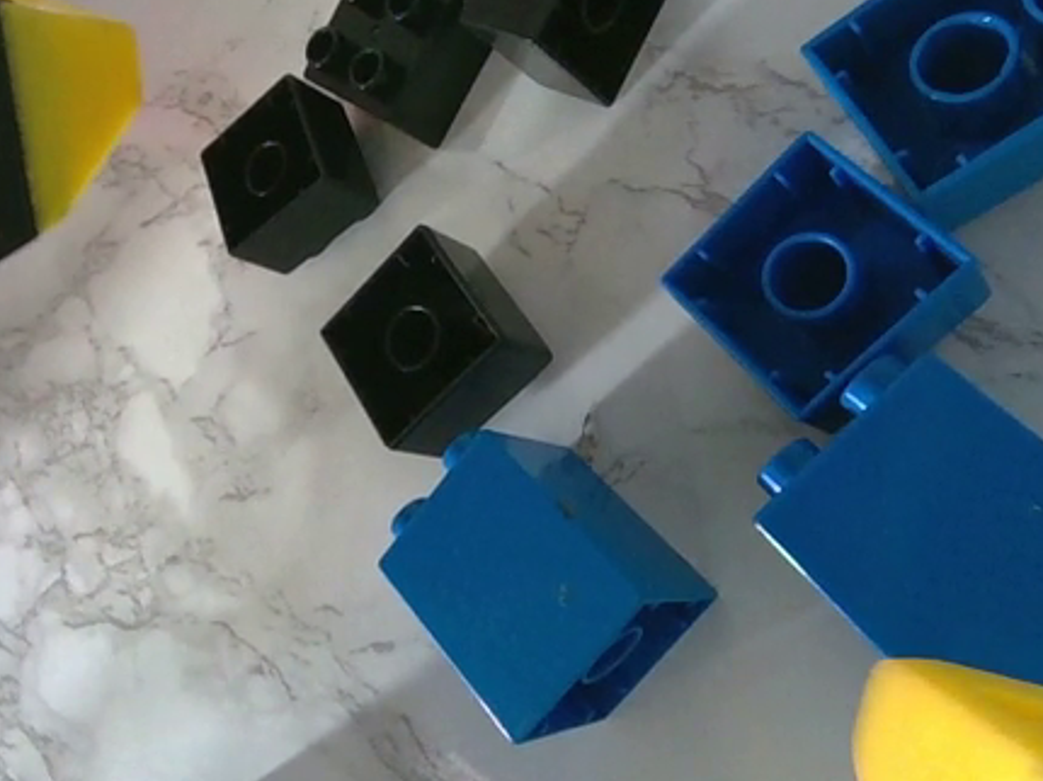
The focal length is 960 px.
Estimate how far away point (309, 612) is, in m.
0.21
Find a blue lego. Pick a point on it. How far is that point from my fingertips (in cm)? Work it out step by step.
Where the fingertips would meet: pixel (388, 706), depth ≈ 9.3 cm
Blue lego: pixel (546, 580), depth ≈ 14.5 cm
Forward = object depth - fingertip depth = 14.5 - 9.3 = 5.2 cm
Right of the fingertips ≈ 2.4 cm
Down from the fingertips ≈ 0.1 cm
Distance = √(forward² + right² + down²) = √(5.2² + 2.4² + 0.1²) = 5.7 cm
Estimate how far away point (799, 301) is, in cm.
14.5
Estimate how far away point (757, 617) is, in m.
0.16
